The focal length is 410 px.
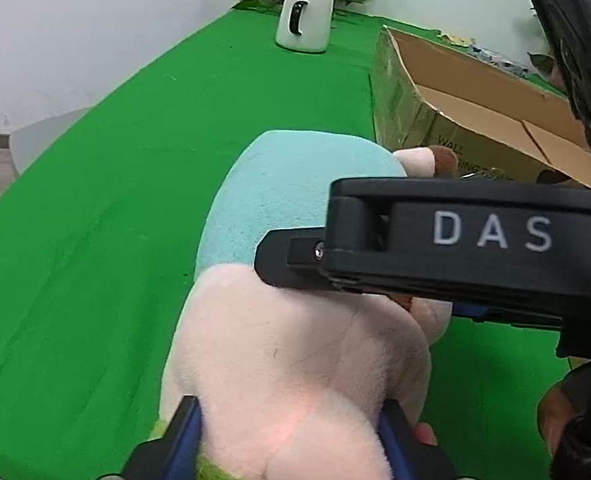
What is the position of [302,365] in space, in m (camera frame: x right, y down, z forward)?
(0.002, 0.032, 0.102)

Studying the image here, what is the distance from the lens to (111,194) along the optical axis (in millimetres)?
282

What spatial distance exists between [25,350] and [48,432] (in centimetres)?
5.0

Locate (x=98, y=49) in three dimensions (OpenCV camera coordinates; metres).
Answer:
(-0.709, -0.727, 1.283)

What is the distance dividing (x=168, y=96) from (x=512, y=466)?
454 millimetres

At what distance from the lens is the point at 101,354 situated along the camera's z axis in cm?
18.7

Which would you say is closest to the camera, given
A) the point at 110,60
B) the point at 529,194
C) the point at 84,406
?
the point at 529,194

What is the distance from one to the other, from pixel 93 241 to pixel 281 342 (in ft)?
0.626

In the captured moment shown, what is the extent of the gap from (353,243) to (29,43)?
69.35 inches

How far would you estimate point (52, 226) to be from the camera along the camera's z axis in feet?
0.815

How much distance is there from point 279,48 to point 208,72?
18.4 centimetres

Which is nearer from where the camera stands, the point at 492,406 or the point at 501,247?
the point at 501,247

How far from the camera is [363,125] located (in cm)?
43.7

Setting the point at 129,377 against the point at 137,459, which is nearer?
the point at 137,459

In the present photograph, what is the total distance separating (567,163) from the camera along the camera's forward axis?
1.642 feet

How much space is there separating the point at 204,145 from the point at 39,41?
1461 mm

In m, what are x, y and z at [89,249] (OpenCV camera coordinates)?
(-0.130, 0.003, 0.239)

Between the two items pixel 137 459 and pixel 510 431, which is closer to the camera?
pixel 137 459

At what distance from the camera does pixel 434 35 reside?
3.582ft

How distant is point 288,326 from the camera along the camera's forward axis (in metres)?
0.105

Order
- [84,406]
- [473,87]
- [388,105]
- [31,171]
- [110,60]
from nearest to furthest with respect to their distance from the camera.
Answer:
[84,406]
[31,171]
[388,105]
[473,87]
[110,60]

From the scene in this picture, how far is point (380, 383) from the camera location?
105 mm

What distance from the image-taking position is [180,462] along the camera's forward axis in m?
0.084
